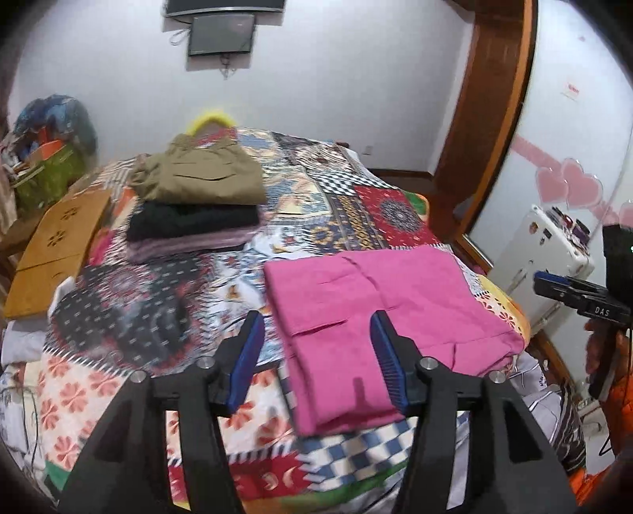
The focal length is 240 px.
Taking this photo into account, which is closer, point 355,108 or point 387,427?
point 387,427

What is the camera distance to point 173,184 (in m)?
0.337

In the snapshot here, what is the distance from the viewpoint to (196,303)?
1.018 ft

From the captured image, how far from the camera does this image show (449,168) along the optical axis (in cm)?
203.4

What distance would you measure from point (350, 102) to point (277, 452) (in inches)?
78.01

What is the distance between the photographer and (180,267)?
1.092ft

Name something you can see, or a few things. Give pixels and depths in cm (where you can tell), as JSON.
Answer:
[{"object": "pink pants", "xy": [412, 303], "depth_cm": 26.2}, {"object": "wooden board", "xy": [55, 249]}, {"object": "patchwork bedspread", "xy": [348, 205], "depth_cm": 50.4}, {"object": "white appliance", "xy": [542, 252]}]

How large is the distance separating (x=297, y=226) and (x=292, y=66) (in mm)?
1453

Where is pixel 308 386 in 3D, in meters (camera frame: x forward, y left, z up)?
(0.166, 0.007, -0.100)

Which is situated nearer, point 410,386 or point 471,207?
point 410,386

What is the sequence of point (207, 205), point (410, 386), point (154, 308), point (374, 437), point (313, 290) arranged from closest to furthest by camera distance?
1. point (410, 386)
2. point (374, 437)
3. point (313, 290)
4. point (154, 308)
5. point (207, 205)

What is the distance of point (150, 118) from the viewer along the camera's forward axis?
3.620 ft

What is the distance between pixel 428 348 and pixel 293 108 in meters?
1.729

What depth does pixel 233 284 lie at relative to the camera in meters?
0.317

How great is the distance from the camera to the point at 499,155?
101.5 cm

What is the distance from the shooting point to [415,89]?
1.632 meters

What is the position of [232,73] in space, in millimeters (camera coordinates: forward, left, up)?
(1151, 542, 1151)

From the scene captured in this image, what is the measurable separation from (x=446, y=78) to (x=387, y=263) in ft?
7.835
